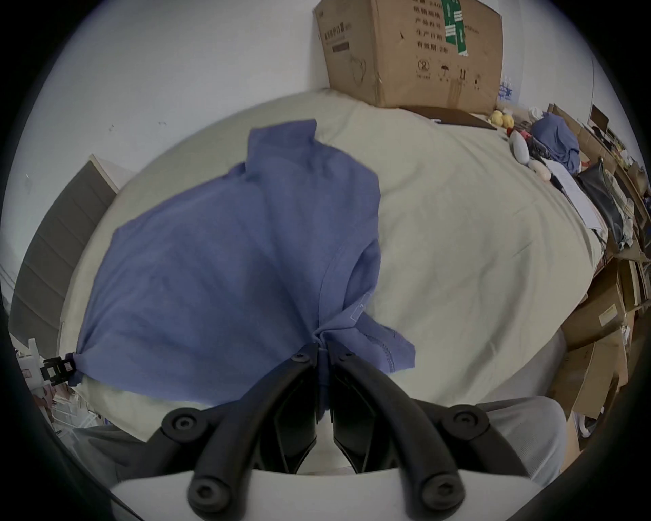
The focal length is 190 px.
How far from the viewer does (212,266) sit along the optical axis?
0.602ft

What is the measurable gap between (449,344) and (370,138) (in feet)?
1.047

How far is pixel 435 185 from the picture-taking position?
201 millimetres

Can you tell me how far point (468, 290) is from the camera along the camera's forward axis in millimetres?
138

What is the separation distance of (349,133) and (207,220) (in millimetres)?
282

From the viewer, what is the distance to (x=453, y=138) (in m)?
0.271

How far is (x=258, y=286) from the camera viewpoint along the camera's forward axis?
0.167 meters

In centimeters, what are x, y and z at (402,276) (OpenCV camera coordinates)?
(6.5, 1.4, 15.6)

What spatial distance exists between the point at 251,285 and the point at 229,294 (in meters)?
0.025

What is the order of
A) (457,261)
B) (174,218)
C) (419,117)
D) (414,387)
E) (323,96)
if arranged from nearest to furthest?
(414,387) → (457,261) → (174,218) → (419,117) → (323,96)

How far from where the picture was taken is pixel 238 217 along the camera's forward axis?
21.3 cm

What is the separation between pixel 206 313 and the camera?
161 millimetres

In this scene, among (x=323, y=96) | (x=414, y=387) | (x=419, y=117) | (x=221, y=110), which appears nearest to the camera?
(x=414, y=387)

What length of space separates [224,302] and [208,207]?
5.96 inches

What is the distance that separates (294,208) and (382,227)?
9.1cm

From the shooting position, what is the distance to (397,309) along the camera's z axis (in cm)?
14.4

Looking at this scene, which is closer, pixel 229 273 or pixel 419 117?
pixel 229 273

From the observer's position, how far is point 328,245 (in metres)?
0.171

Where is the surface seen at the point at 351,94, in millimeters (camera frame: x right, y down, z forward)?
(93, -596, 515)

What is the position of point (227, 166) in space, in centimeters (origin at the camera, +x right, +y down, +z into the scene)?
(-18.4, -17.8, 30.5)

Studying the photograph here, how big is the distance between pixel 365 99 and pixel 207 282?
628 millimetres

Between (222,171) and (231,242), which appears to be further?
(222,171)
